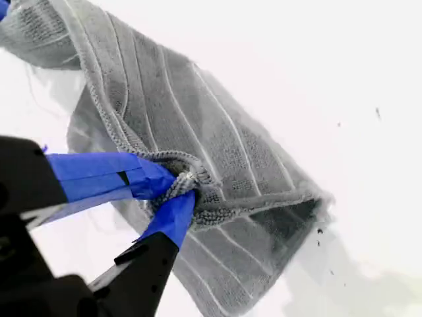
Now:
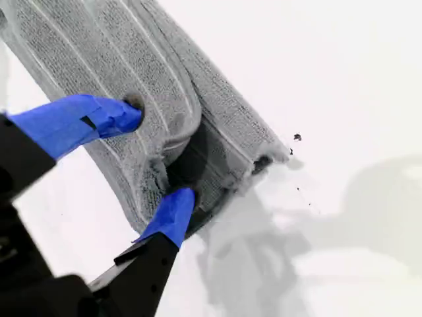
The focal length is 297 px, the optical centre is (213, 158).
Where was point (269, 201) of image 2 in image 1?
[302, 286]
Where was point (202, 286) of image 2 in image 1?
out of view
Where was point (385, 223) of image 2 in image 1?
[401, 293]
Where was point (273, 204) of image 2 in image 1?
[306, 288]
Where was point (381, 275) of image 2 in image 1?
out of view
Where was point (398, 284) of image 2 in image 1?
out of view
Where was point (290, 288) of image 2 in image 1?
out of view
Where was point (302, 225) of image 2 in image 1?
[335, 305]
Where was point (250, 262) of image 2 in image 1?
out of view
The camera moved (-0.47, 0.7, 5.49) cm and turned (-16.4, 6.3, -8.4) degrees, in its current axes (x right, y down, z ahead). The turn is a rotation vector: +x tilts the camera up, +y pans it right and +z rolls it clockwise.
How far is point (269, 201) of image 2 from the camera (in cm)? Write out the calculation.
In image 1: (302, 286)
Lens distortion: small
Corrected for the turn = (302, 286) rotated by (16.4, -6.3, 8.4) degrees = (250, 200)
Shift in x = 250 - 269 = -19 px
Pixels from centre = 250 - 213 = 37 px
Depth = (focal length * move right - pixels from centre * move ahead) / shift = (297 * (-0.47) - 37 * 5.49) / (-19) = (-139.59 - 203.13) / (-19) = -342.72 / (-19) = 18.0 cm
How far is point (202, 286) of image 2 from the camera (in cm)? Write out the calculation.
In image 1: out of view, so can't triangulate
Estimated depth ~ 21.9 cm
